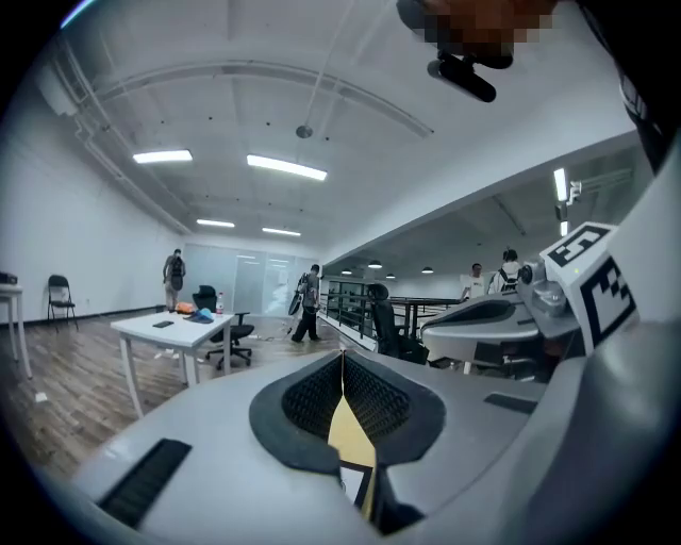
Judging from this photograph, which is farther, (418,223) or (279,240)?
(279,240)

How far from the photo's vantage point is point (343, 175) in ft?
10.97

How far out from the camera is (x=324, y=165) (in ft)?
10.08

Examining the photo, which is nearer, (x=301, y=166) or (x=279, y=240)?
(x=301, y=166)

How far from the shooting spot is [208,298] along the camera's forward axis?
1923 mm

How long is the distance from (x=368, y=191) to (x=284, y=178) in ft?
6.76

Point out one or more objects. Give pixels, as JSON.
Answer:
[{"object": "chair", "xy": [236, 346]}]

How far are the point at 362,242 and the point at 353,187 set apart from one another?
1.49m

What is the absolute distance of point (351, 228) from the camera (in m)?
4.20

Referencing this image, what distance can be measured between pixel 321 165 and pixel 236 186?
257.7 centimetres

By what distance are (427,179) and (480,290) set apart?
100.08 inches

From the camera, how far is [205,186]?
3.51 metres

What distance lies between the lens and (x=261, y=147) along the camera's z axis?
2.48 m

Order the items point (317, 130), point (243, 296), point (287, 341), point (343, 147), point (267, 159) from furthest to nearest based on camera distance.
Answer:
point (243, 296) > point (287, 341) > point (343, 147) > point (317, 130) > point (267, 159)

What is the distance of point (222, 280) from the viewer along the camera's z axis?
491.9cm

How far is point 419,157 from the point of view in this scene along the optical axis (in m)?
2.03

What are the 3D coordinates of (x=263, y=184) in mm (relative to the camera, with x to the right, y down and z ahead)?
(-2025, -2317, 3700)

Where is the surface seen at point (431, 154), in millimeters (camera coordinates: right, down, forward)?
(1316, -1693, 1822)
